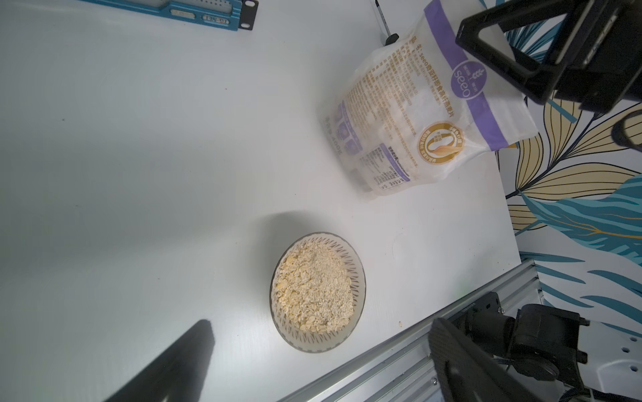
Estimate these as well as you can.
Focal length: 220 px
Is the point at x=206, y=160 nearer the camera than the point at x=348, y=178, or is it the reverse?
=> the point at x=206, y=160
From the camera's point of view, is the point at x=384, y=309 or the point at x=584, y=264 farther away?
=> the point at x=584, y=264
From this vantage point, how far off is the point at x=474, y=347, in millimetres?
=> 75mm
Estimate the camera's range to the point at x=112, y=345. I need it in millimetres.
=> 201mm
Can you tell how far the point at x=281, y=313 is from the camera, in millimetres?
=> 242mm
What is the direct line distance between the point at x=112, y=345 and the point at x=348, y=178, in millimetres?
=> 317mm
